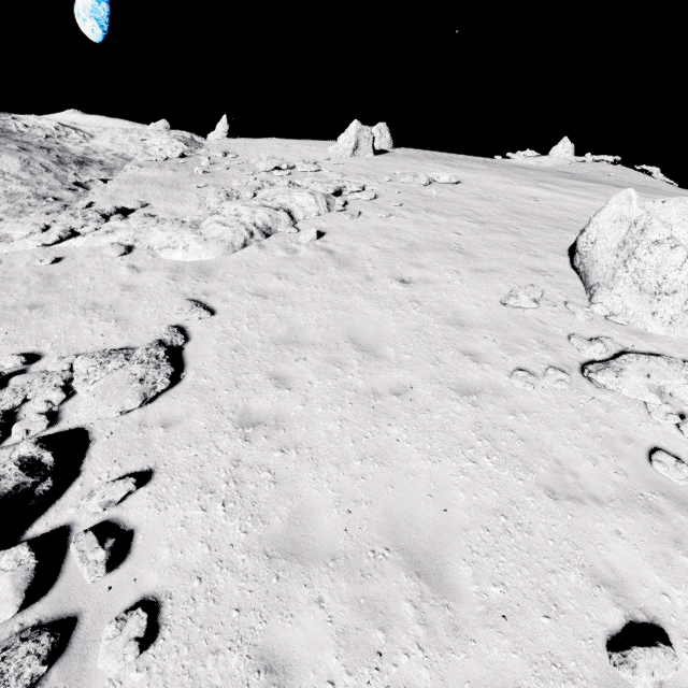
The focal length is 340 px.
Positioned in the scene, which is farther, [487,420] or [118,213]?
[118,213]

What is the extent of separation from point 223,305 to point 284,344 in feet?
7.60

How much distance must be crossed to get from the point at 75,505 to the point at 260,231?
959cm

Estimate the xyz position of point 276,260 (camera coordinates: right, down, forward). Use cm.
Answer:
(-212, -263, 1088)

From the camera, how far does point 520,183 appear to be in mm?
20500

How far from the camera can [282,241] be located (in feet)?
39.6

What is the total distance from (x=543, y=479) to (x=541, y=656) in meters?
2.25

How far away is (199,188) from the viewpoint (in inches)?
669

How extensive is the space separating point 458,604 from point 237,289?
827 cm

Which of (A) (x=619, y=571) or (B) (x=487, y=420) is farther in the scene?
(B) (x=487, y=420)

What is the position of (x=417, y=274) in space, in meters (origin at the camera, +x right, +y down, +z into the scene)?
(2.20, -2.07, 10.28)

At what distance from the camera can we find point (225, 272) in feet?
33.5

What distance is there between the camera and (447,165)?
2470cm

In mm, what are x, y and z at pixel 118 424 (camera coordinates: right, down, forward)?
(-3961, 1409, 6051)

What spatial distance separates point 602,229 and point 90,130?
30.6 m

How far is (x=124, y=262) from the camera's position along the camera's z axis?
10.6m

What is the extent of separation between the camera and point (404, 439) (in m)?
5.91

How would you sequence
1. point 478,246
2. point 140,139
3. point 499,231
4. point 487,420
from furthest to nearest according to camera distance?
point 140,139 > point 499,231 > point 478,246 > point 487,420

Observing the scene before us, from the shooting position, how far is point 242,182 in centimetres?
1752

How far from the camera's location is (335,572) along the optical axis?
4445 millimetres

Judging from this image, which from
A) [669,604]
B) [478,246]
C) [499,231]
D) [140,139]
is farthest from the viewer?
[140,139]

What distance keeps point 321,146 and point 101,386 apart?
1189 inches

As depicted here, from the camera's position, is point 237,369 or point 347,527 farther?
point 237,369
